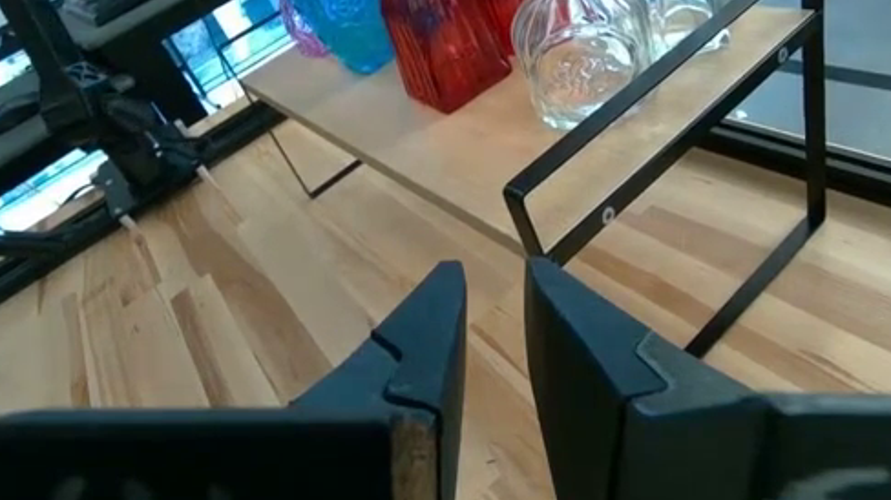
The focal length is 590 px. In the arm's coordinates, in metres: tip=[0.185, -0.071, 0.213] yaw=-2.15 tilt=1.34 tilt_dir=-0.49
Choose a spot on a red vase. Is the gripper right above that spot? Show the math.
Red vase: at (451, 55)
Spot straight below the gripper: below the image
Gap right in the image ≈ -0.023 m
Gap up in the image ≈ 0.240 m
Image right, in the arm's axes = (cos(yaw), sin(yaw)) = (cos(-2.15), sin(-2.15)) = (-0.547, -0.837)
Image up, in the arm's axes = (-sin(yaw), cos(yaw)) = (0.837, -0.547)
Move = gap right × image right + gap up × image up = -0.023 × (-0.547, -0.837) + 0.240 × (0.837, -0.547) = (0.213, -0.112) m
Target = tip + move = (0.185, -0.071) + (0.213, -0.112) = (0.398, -0.183) m
Distance to move = √(0.213² + (-0.112)²) = 0.241 m
Lined up (within 0.02 m)? 0.241 ≥ 0.02, so no
